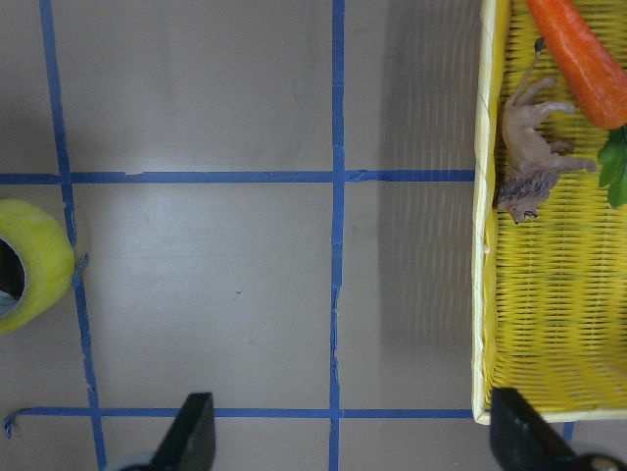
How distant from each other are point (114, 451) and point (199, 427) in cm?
42.6

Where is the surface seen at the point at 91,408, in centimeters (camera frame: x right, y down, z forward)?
(-22.8, 17.5, 46.4)

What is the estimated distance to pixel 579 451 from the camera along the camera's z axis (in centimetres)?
46.5

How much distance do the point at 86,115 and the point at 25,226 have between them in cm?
10.7

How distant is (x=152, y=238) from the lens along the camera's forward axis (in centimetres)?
42.0

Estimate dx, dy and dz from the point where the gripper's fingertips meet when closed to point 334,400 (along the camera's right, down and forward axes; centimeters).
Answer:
(0.8, 10.6, 29.4)

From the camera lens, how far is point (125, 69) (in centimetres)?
38.4

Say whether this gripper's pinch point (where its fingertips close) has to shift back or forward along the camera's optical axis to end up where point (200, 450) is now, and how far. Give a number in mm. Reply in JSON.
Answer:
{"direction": "back", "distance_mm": 31}

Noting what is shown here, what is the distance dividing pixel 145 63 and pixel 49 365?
0.309 m

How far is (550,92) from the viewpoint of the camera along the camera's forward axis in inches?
14.65

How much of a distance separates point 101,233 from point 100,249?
0.64 inches

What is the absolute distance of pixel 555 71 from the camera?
36.9 centimetres

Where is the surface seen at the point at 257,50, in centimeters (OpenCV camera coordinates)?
(-4.8, -15.5, 37.8)

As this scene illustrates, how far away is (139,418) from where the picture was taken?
465 millimetres

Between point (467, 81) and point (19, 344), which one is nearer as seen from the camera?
point (467, 81)

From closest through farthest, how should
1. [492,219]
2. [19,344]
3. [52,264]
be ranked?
[492,219] → [52,264] → [19,344]

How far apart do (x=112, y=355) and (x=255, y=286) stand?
0.162m

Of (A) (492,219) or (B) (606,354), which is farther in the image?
(B) (606,354)

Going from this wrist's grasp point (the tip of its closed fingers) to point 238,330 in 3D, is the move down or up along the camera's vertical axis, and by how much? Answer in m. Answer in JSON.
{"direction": "down", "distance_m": 0.032}

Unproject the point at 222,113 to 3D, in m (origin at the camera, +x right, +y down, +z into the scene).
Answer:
(-0.079, -0.106, 0.391)

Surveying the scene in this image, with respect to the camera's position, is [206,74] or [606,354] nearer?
[206,74]

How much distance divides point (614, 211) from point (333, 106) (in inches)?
10.37

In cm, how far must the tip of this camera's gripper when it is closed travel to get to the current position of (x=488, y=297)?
24.1

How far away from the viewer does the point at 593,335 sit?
42.5 cm

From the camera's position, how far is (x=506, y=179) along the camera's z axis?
36.8 centimetres

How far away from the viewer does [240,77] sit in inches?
15.11

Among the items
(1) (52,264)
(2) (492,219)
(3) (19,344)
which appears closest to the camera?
(2) (492,219)
